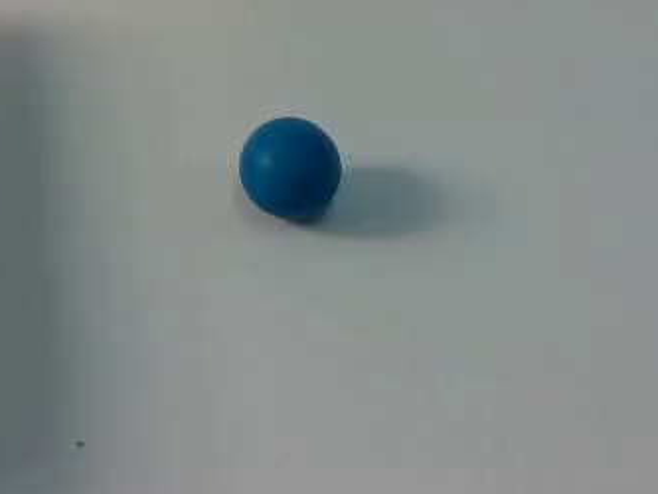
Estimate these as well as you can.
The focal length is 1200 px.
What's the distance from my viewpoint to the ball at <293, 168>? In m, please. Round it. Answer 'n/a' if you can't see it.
0.50 meters
